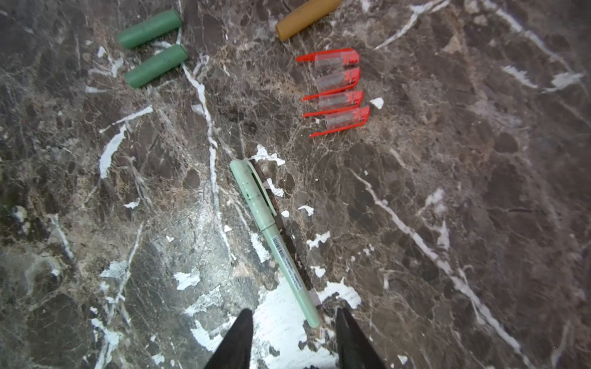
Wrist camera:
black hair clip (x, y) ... No black hair clip in view
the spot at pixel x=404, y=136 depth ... 0.17 meters
